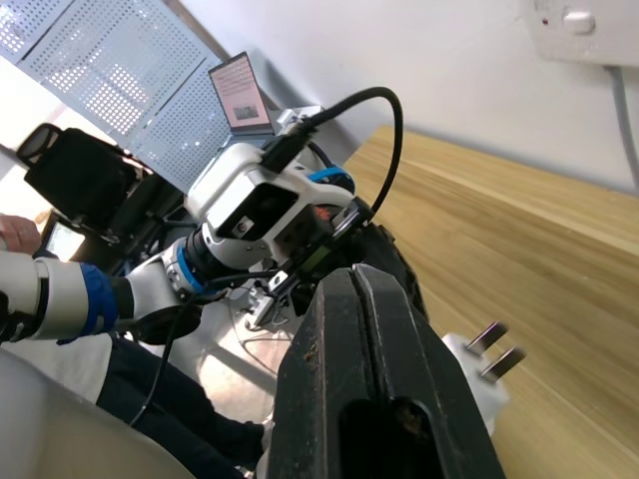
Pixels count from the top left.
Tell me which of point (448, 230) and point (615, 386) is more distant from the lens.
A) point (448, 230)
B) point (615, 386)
A) point (448, 230)

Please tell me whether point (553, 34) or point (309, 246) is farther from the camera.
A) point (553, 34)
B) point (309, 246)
A) point (553, 34)

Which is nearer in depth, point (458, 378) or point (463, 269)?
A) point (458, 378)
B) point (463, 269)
A) point (458, 378)

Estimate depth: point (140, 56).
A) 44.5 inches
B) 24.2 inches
A) 44.5 inches

